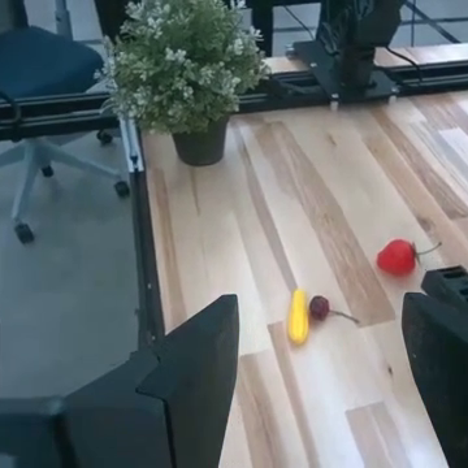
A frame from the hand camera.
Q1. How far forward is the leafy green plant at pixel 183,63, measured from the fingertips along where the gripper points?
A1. 37 centimetres

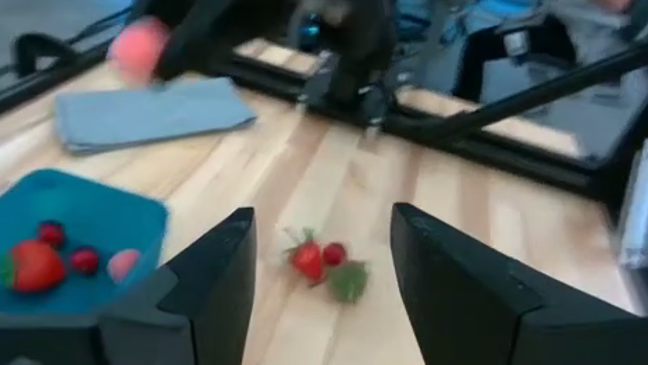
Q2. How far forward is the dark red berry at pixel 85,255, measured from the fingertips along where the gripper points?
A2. 22 centimetres

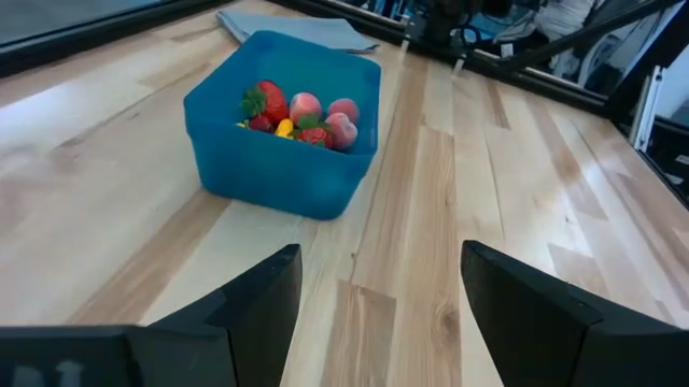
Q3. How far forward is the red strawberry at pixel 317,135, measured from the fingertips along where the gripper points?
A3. 19 centimetres

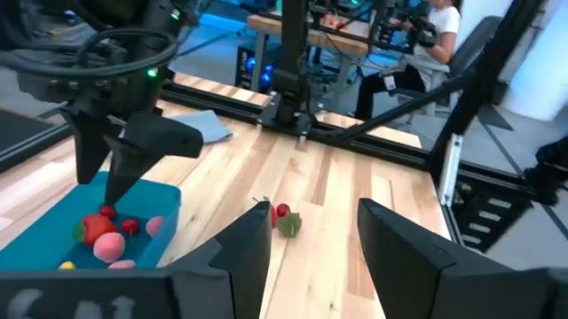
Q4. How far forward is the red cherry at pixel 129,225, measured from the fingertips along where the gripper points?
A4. 23 centimetres

